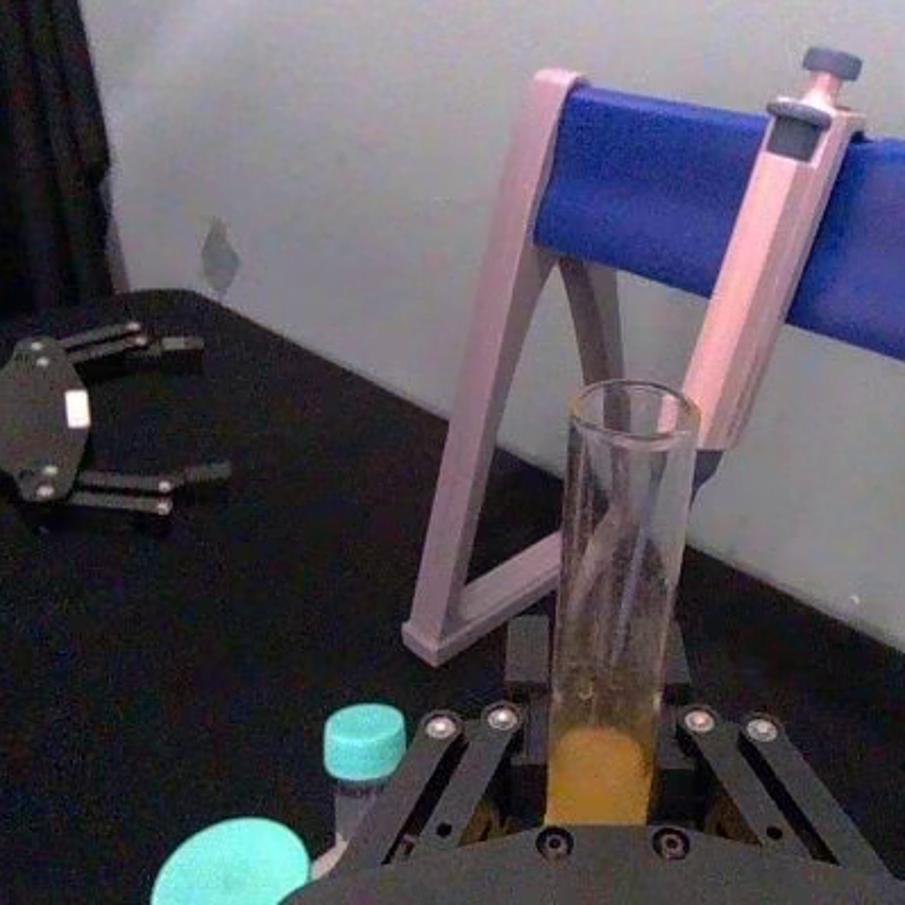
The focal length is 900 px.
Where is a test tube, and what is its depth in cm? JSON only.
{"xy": [631, 407], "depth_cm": 11.8}
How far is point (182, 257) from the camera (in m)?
0.876
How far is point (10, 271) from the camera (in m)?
0.939
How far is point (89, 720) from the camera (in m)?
0.386
